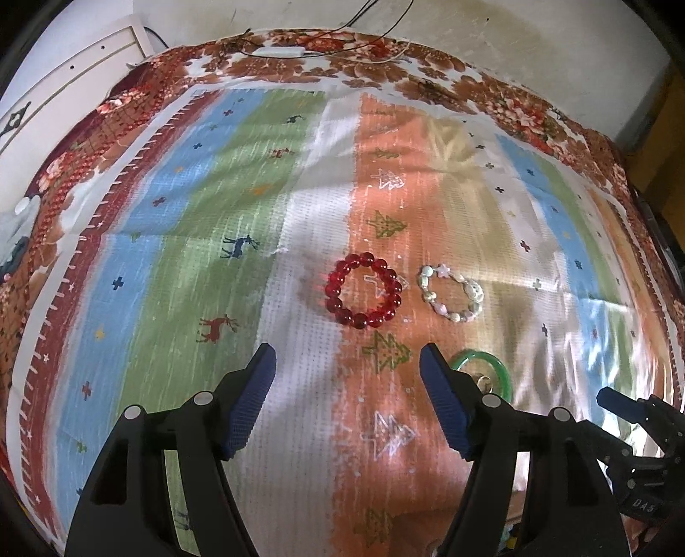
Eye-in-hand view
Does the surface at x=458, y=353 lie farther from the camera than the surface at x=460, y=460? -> Yes.
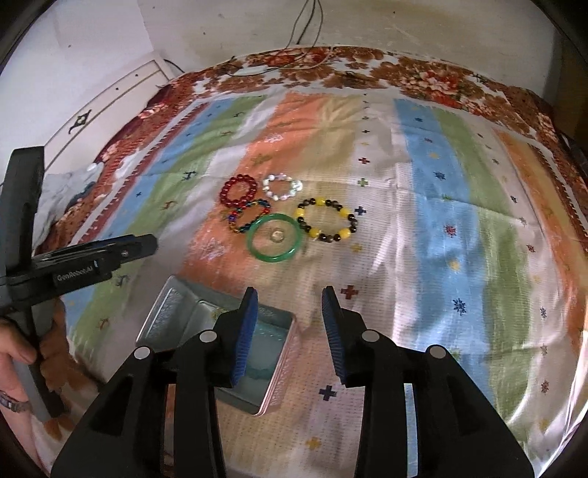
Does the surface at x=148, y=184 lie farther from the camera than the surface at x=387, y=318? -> Yes.
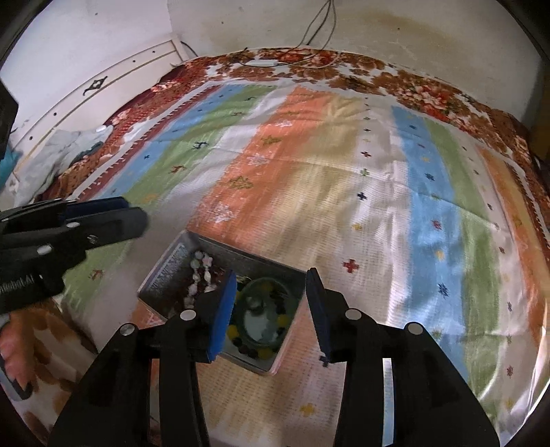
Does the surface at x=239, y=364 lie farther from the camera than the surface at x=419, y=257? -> No.
